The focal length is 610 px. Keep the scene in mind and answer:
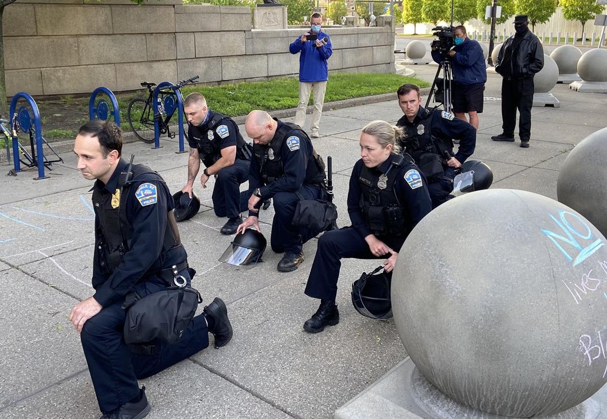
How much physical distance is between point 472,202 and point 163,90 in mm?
8270

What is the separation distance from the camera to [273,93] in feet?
47.3

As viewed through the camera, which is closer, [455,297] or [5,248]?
[455,297]

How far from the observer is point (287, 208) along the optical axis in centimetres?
547

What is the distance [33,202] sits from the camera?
23.7 feet

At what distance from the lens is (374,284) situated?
434 centimetres

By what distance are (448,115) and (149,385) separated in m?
3.78

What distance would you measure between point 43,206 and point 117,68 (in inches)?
296

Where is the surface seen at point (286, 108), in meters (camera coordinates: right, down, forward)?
(-0.38, -2.20, 13.33)

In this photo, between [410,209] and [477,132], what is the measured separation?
8027mm

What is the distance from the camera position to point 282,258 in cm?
571

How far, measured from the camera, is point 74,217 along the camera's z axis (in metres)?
6.77

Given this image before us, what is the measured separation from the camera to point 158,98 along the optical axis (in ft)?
33.8

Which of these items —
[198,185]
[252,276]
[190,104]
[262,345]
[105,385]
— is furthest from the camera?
[198,185]

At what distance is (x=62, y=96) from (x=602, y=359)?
41.5 ft

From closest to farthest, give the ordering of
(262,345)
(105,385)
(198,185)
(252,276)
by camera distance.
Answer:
(105,385), (262,345), (252,276), (198,185)

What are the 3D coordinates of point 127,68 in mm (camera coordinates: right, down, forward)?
(-4014, -3202, 13984)

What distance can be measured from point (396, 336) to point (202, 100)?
334 centimetres

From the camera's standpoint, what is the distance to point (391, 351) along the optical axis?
4047mm

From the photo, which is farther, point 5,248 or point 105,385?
point 5,248

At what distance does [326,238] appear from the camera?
436 centimetres

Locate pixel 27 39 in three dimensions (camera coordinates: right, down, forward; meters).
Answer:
(-5.61, -3.45, 12.48)

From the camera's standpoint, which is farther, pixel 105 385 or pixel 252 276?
pixel 252 276
